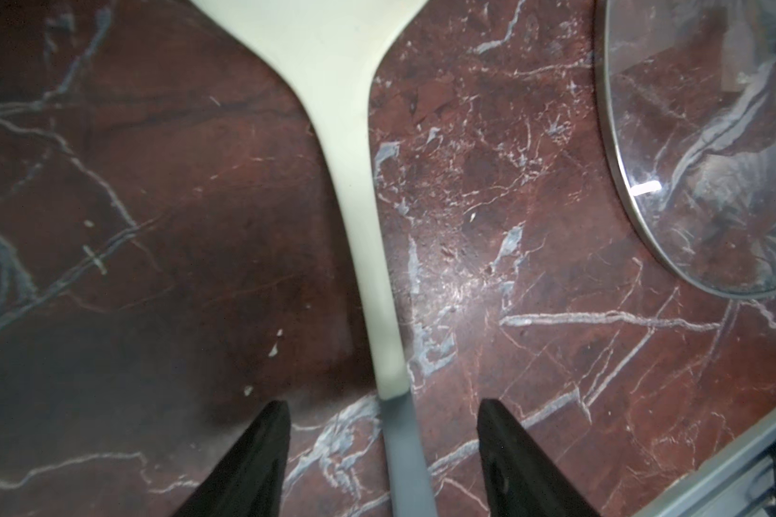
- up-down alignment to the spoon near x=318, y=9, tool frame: Up by 100 mm
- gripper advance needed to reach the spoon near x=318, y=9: 47 mm
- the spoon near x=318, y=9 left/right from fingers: Left by 19 mm
